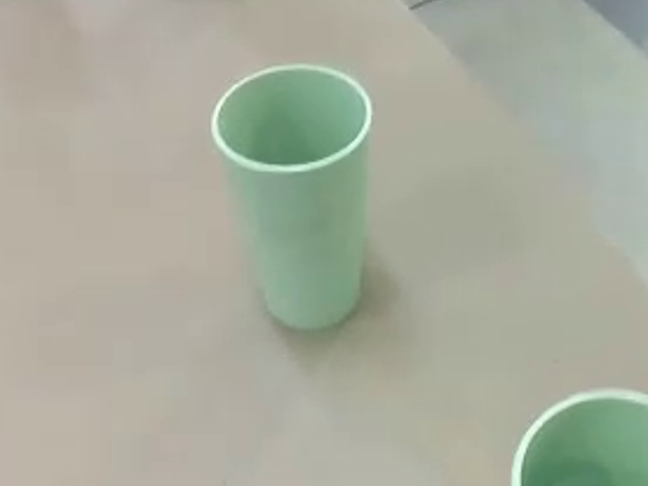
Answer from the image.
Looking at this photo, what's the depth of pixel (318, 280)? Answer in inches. 20 inches
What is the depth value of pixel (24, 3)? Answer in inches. 34 inches
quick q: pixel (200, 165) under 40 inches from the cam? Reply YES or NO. YES
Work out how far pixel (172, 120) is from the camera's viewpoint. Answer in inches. 28 inches
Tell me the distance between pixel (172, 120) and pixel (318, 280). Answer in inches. 10 inches
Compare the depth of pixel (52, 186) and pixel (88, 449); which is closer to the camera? pixel (88, 449)
